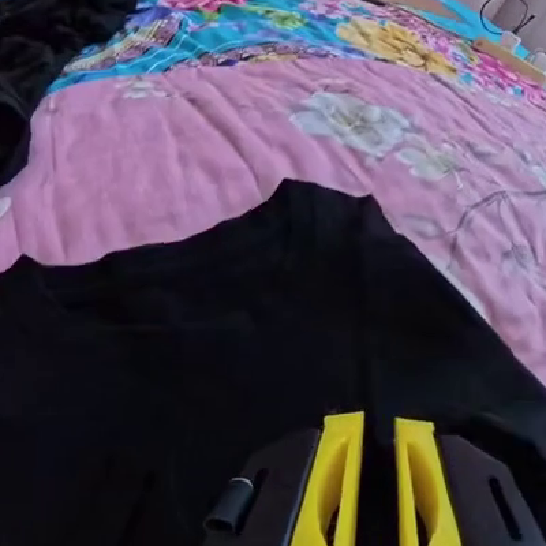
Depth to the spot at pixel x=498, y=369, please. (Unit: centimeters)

23.1 cm.

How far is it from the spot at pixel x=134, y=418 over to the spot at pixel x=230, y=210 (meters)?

0.160 m.

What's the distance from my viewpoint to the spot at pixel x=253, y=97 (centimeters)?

41.2 cm.

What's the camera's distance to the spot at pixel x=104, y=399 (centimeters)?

20.3 cm.

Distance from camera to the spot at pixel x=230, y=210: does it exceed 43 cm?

No.

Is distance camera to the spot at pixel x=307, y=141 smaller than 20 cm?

No.

